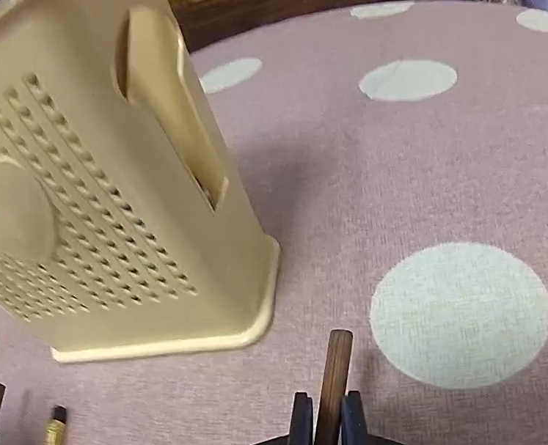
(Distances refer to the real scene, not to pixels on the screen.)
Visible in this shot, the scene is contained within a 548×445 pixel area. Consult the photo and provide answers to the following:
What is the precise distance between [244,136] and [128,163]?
204 mm

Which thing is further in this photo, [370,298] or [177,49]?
[370,298]

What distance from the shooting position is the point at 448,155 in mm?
230

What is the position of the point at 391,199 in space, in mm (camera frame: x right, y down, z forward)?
(58, -12, 220)

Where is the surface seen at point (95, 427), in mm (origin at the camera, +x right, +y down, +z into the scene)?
(-85, 90, 181)

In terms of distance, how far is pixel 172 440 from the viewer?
16.3 centimetres

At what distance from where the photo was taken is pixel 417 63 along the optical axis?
32.2 centimetres

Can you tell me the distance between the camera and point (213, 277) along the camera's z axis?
16.3 cm

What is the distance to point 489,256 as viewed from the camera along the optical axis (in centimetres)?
17.3

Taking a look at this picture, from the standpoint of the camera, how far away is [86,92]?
10.7 centimetres

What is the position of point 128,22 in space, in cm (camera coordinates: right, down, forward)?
(-4.4, -6.0, 12.0)

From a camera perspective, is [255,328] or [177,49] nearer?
[177,49]

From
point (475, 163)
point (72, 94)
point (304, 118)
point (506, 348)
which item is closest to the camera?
point (72, 94)

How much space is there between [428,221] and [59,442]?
0.203 meters

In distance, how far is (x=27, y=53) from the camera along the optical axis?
3.81 inches

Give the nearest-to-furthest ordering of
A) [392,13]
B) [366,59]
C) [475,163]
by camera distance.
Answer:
[475,163]
[366,59]
[392,13]

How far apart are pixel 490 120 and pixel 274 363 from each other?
18.6 centimetres

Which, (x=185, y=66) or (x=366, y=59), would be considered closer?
(x=185, y=66)

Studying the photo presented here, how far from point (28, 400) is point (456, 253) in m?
0.234

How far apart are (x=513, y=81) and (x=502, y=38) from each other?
83mm

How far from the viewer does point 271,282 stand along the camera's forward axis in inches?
7.90

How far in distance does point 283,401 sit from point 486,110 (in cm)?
20.8

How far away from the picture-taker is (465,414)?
5.10 inches
